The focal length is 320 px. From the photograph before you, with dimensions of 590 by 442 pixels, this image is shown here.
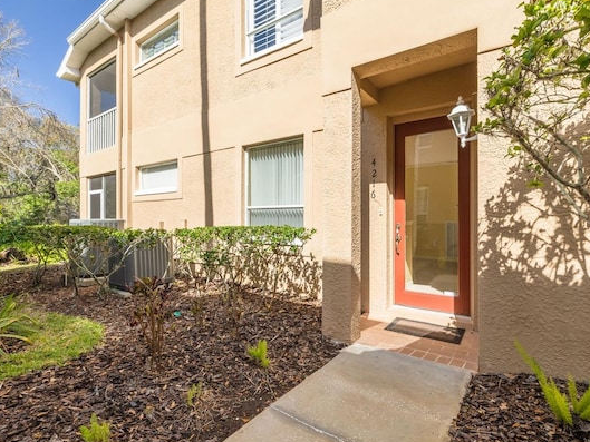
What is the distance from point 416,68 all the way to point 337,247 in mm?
2895

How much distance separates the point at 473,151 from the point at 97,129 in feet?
41.6

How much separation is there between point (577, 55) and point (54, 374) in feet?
18.3

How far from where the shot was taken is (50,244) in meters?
6.63

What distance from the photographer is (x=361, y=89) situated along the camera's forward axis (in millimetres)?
4381

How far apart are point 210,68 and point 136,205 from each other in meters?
4.72

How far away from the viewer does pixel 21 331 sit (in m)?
4.41

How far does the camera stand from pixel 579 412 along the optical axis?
7.25 feet

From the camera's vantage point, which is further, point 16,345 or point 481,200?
point 16,345

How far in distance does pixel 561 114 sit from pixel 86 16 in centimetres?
1356

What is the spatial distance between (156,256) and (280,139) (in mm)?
3728

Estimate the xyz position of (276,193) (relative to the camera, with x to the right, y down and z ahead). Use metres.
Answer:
(-0.39, -0.59, 6.73)

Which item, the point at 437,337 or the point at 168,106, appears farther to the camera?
the point at 168,106

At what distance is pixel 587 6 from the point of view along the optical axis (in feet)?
4.64

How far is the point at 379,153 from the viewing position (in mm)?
5227

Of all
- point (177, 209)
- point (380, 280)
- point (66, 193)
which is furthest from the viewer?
point (66, 193)

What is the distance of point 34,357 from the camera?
12.5 ft

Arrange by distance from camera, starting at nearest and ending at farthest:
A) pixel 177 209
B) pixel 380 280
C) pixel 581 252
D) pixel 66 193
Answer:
1. pixel 581 252
2. pixel 380 280
3. pixel 177 209
4. pixel 66 193

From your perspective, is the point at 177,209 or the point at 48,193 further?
the point at 48,193

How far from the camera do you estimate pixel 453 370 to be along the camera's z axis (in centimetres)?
332

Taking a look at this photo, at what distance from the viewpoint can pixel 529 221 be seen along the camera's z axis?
2.96m

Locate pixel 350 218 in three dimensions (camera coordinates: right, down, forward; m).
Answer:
(0.71, -0.03, 3.96)

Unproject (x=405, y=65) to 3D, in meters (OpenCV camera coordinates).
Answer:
(1.38, -1.95, 3.89)
